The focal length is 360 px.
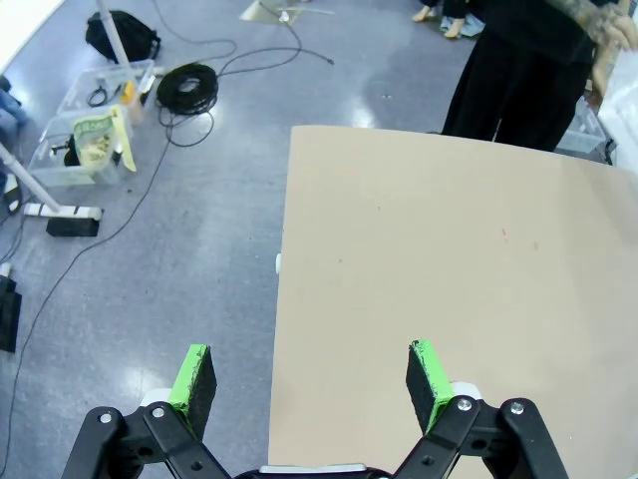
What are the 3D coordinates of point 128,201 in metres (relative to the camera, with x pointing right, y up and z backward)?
(-0.836, 0.211, -1.502)

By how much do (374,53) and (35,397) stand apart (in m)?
2.491

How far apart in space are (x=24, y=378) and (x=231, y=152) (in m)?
1.427

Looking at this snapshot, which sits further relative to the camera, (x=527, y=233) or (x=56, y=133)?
(x=56, y=133)

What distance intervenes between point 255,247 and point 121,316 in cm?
62.0

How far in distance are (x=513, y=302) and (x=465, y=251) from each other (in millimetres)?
102

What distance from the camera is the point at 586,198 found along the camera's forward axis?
0.513 meters

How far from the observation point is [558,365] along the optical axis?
0.409 meters

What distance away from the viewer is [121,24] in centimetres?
167.0

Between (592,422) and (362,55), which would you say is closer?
(592,422)

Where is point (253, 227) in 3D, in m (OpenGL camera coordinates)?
(-0.232, 0.082, -1.447)

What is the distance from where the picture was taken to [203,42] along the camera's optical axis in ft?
6.377

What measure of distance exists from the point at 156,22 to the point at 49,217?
5.219ft

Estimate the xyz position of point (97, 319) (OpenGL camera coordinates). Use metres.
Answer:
(-0.877, -0.297, -1.286)

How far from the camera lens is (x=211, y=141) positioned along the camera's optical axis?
162.1 cm

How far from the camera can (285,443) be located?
1.202 ft

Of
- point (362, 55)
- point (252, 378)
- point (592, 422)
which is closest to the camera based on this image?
point (592, 422)

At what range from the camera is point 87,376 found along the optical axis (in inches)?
46.90

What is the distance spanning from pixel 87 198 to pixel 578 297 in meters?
1.866

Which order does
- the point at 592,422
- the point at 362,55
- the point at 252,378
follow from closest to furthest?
the point at 592,422 → the point at 252,378 → the point at 362,55

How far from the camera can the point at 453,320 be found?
17.20 inches

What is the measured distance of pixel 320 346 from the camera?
0.419 m

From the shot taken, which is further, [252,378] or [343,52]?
[343,52]
